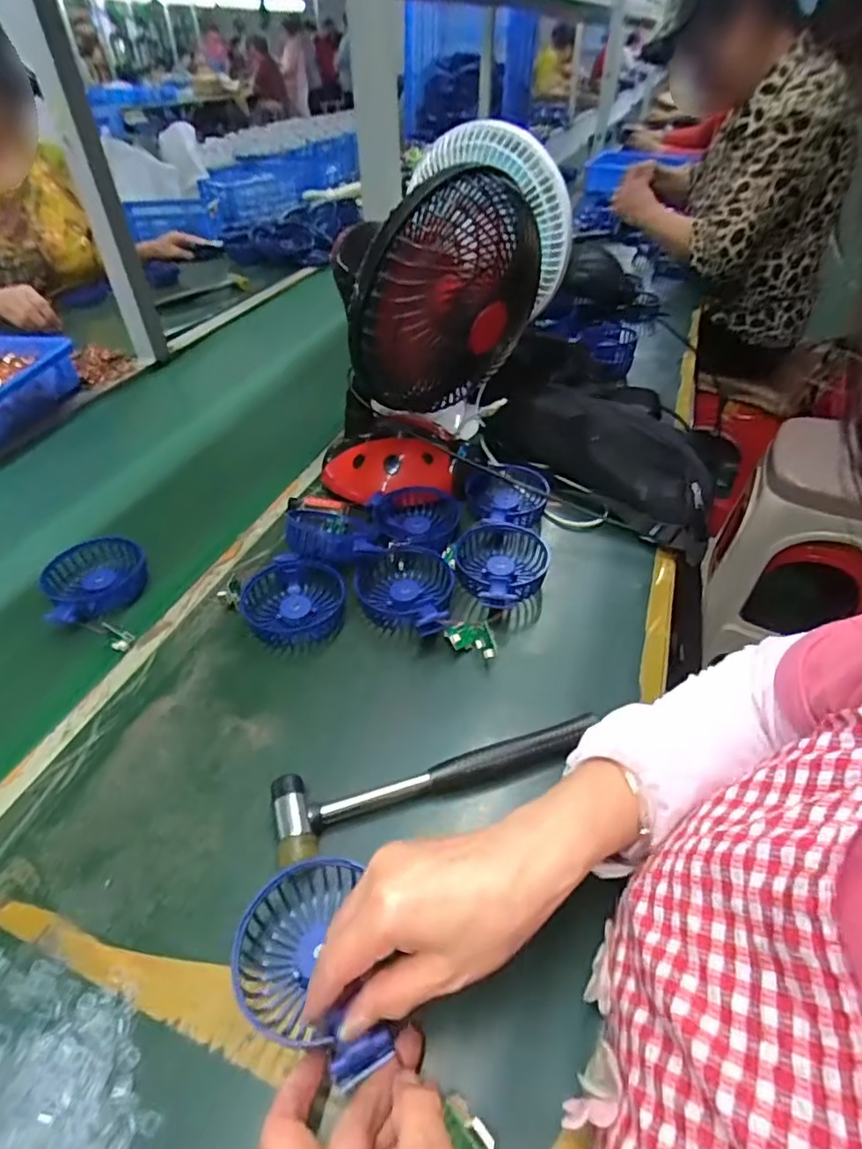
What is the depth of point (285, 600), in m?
0.521
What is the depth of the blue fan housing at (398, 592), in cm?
53.4
